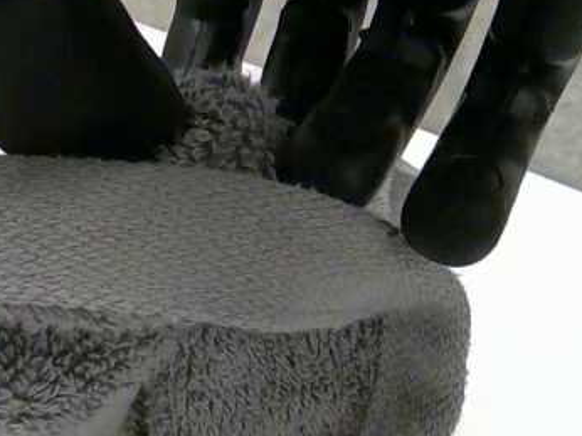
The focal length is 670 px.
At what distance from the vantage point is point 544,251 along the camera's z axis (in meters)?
0.543

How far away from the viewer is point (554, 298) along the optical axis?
1.610ft

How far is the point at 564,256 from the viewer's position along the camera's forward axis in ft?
1.782

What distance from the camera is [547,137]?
66.6 cm

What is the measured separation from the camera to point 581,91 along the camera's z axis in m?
0.638

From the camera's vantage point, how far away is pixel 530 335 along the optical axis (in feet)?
1.478

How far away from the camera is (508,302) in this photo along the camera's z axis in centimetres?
47.6

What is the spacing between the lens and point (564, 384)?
41.7cm
